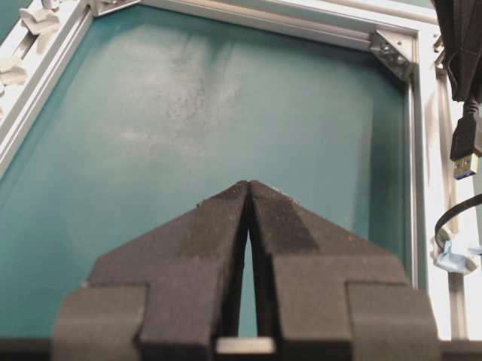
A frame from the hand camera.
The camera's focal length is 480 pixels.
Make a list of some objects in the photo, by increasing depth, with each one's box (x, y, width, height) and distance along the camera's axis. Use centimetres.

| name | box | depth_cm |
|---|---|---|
| black USB cable | [450, 96, 32, 84] | 23.8 |
| silver aluminum frame | [0, 0, 482, 340] | 31.0 |
| metal corner bracket | [370, 29, 46, 52] | 35.5 |

